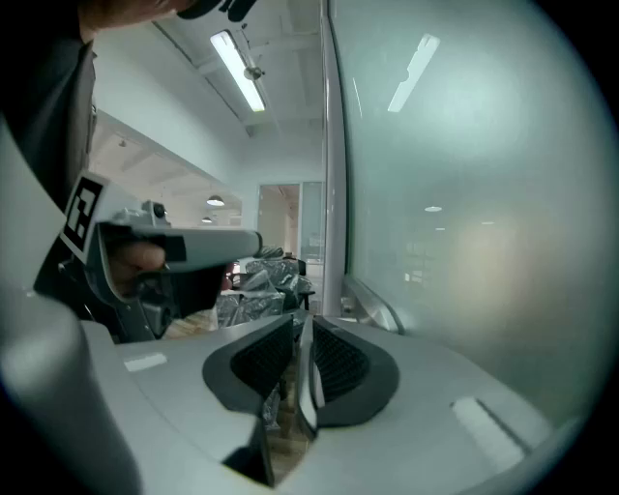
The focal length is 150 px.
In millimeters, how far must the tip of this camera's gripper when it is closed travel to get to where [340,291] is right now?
158

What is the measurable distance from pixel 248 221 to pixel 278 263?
6.670 feet

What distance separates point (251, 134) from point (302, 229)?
2.585 metres

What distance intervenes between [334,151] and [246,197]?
3.285 m

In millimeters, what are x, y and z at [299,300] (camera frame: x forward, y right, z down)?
(1439, -73, 552)

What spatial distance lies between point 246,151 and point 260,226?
1831 mm

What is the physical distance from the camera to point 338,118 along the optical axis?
247mm

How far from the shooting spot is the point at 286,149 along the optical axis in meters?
2.876

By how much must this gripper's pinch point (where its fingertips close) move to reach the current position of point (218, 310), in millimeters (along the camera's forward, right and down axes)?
(837, -651, 430)

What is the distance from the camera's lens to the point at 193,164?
1.617 meters

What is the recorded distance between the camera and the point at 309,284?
1.660 metres

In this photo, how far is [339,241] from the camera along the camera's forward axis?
249 millimetres

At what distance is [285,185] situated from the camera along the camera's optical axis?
10.019 feet

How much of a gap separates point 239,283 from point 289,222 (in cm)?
282.6

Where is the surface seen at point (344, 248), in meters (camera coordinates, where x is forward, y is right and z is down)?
(0.248, 0.066, 0.005)

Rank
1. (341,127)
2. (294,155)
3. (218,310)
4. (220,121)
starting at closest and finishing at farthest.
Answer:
(341,127) → (218,310) → (220,121) → (294,155)

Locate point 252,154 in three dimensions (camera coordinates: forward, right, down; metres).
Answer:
(2.928, -1.226, -2.111)

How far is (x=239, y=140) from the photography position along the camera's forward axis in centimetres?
263.5

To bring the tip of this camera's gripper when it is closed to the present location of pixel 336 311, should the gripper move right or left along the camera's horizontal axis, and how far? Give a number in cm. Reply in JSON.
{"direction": "right", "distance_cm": 6.1}

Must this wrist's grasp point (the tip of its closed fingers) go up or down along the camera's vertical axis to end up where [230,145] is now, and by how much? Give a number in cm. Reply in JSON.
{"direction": "up", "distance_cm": 205.8}

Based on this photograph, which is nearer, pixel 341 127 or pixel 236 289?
pixel 341 127

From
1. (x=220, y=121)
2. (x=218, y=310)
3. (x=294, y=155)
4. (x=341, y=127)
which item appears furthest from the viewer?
(x=294, y=155)

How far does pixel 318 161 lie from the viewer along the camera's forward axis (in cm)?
289.4

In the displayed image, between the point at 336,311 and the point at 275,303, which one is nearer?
the point at 336,311

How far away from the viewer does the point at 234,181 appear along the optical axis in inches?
112.52

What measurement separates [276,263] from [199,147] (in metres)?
2.074

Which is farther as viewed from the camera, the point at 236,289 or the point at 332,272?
the point at 236,289
